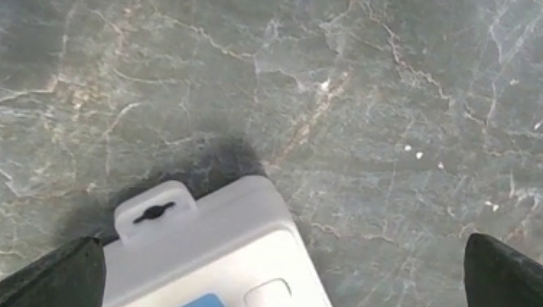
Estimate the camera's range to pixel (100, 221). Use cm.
20.9 centimeters
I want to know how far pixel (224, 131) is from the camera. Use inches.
8.1 inches
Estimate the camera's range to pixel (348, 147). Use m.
0.226 meters
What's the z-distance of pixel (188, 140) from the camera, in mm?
202 millimeters
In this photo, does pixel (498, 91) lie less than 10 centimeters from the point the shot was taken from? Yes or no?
no
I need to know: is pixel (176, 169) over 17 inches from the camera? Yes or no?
no
